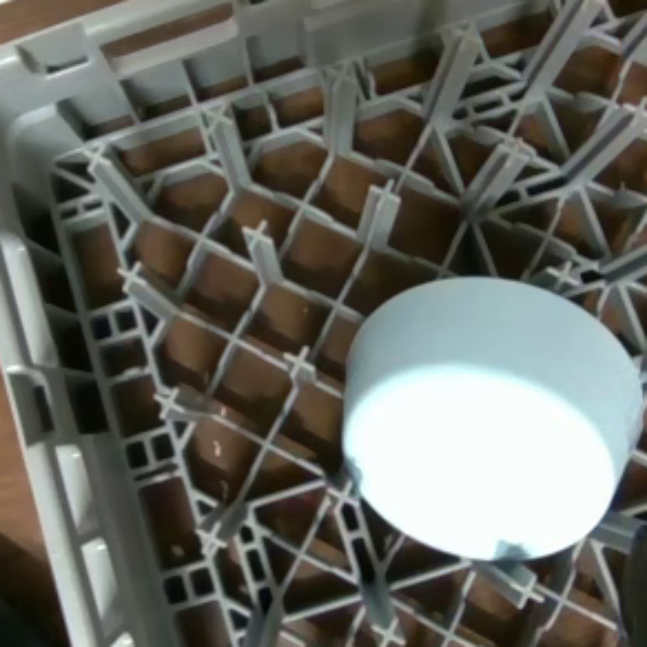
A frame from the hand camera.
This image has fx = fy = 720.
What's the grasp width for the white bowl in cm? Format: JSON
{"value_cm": 10.5}

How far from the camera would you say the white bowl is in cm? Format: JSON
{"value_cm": 24.7}

